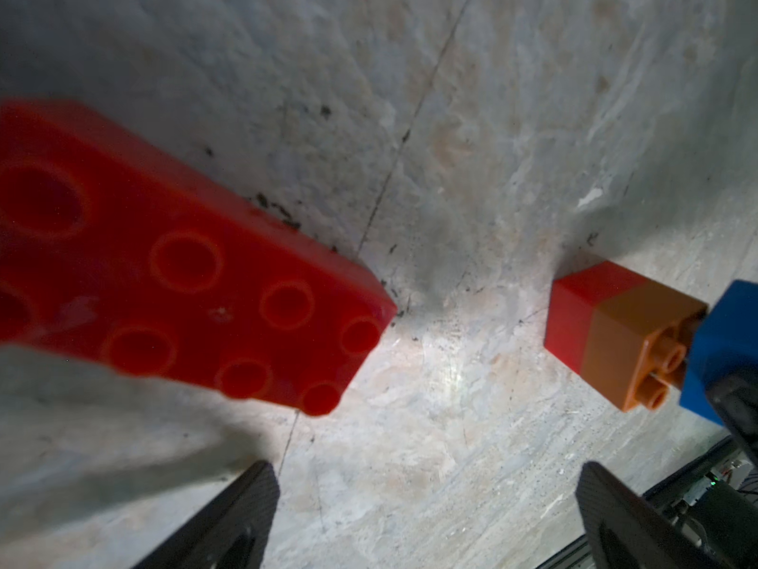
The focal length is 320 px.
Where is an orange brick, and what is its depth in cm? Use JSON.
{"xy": [627, 344], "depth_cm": 10.6}
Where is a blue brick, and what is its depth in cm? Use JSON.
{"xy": [754, 339], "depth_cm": 9.3}
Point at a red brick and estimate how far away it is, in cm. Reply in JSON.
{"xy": [574, 315], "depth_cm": 12.1}
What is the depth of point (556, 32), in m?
0.084
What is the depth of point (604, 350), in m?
0.114
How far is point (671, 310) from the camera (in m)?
0.109
